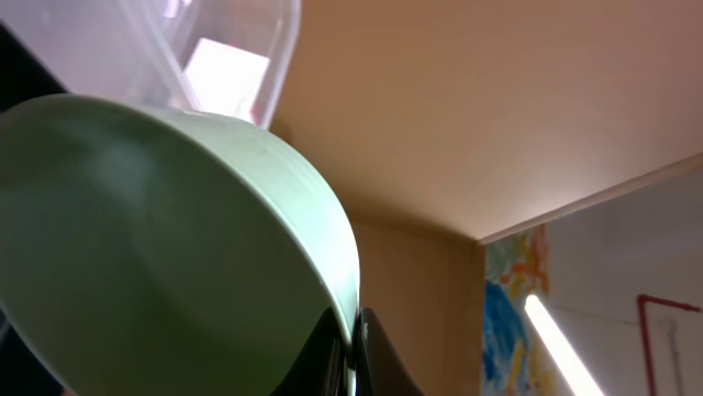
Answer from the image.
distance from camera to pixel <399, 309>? The depth is 1.253 m.
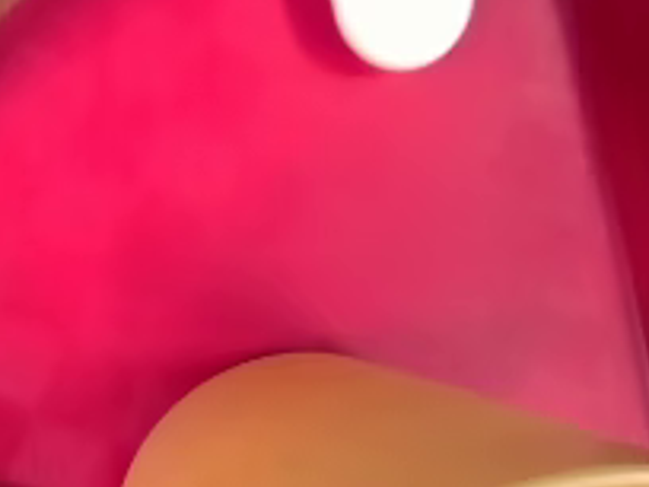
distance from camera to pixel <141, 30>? The depth is 0.150 m.
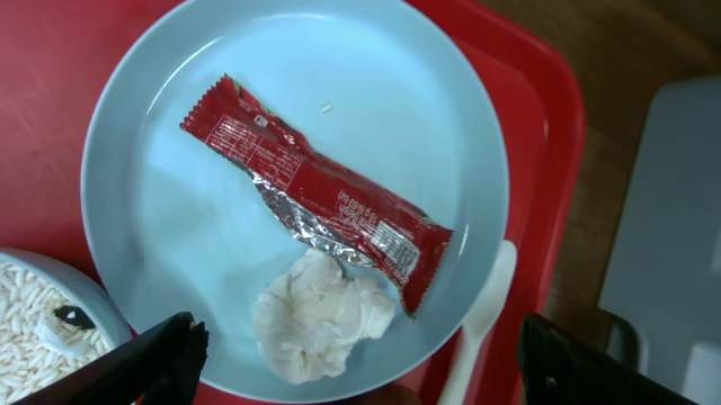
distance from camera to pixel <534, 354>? The depth is 0.087 m.
